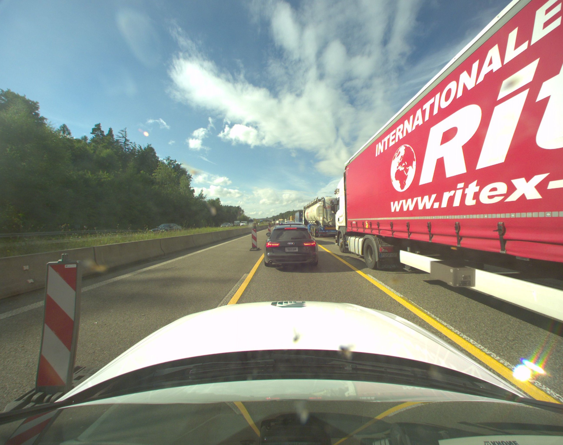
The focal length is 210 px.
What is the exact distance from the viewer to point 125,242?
8.60 metres

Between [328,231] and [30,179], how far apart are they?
3065 cm

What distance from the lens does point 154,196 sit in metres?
44.2

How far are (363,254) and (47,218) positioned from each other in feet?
118

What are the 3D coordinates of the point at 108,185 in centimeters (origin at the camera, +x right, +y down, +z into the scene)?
(-2984, -597, 3545)

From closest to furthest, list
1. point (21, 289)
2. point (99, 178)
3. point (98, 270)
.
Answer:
point (21, 289) < point (98, 270) < point (99, 178)

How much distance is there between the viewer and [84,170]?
34452 mm

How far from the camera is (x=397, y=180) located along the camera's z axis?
4.90 metres

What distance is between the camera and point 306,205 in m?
29.1

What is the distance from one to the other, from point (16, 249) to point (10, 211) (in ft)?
87.7

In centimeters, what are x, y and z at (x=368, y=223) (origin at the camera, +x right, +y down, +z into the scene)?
(263, 6, 665)

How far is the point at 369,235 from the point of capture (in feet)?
21.7

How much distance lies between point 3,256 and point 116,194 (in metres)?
38.0

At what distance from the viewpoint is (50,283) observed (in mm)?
5311

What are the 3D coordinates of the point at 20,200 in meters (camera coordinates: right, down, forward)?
(-27.07, -2.12, 21.53)

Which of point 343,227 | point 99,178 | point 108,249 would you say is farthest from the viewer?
point 99,178

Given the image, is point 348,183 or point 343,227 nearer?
point 348,183

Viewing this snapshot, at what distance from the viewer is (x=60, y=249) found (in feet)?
20.6

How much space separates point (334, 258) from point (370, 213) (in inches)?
112

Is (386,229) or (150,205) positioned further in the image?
(150,205)

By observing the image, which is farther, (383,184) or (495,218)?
(383,184)

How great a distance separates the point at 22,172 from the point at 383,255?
38.1 meters

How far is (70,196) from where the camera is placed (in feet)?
91.5
